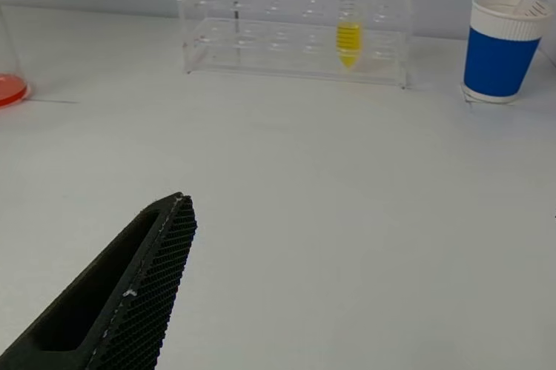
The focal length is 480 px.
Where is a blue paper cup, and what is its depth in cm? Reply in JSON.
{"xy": [505, 35], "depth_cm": 45.0}
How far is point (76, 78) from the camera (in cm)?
48.4
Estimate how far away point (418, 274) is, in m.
0.30
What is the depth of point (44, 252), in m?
0.29
